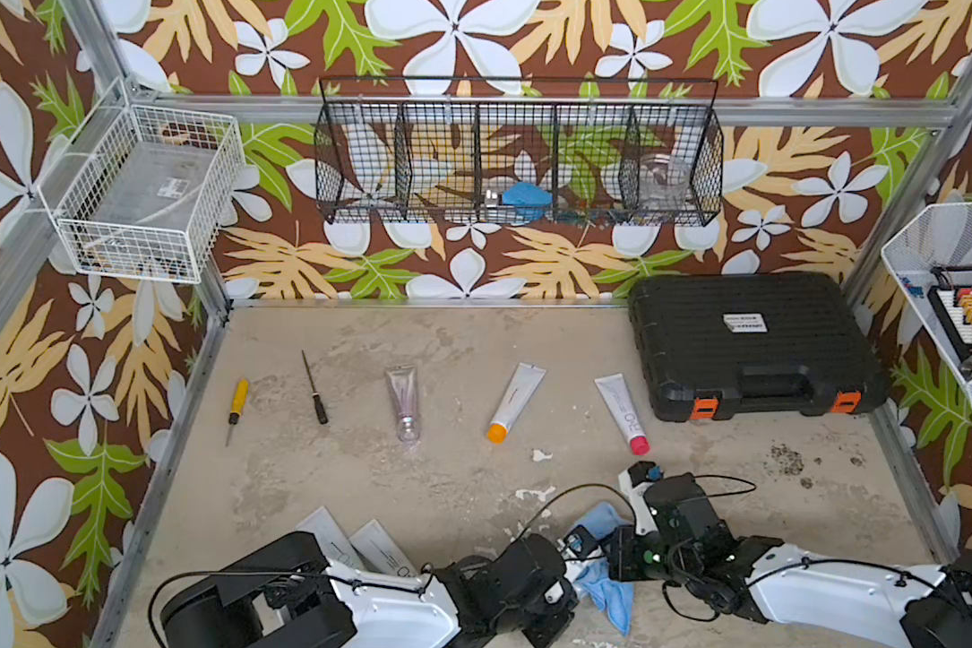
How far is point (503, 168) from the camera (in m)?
1.011
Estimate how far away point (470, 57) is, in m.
0.910
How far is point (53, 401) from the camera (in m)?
0.803
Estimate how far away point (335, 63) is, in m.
0.912
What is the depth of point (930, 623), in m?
0.459
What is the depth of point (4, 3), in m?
0.728
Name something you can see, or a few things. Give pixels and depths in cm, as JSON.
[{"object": "pink cap toothpaste tube", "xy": [613, 388], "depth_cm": 110.1}, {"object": "black wire basket", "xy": [422, 151], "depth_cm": 100.0}, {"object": "clear pink tube", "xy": [404, 380], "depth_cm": 112.5}, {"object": "orange cap toothpaste tube", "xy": [526, 384], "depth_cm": 110.5}, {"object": "yellow handle screwdriver", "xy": [242, 390], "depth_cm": 110.3}, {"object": "blue item in basket", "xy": [529, 199], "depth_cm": 96.3}]
